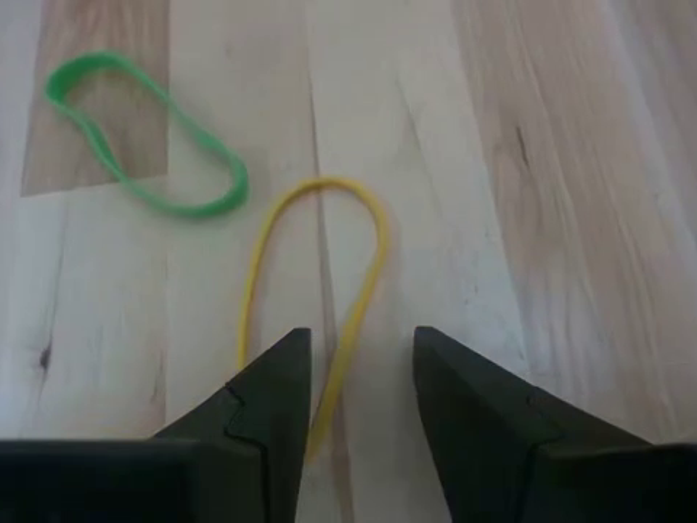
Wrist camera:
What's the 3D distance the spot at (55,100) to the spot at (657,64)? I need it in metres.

Approximately 0.171 metres.

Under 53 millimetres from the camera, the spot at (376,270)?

no

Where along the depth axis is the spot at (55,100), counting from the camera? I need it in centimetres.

Estimated at 13.6 centimetres.

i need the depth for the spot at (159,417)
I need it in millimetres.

Depth: 112 millimetres.

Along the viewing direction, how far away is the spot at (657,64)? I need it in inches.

5.2 inches.

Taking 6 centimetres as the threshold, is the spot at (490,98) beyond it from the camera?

yes

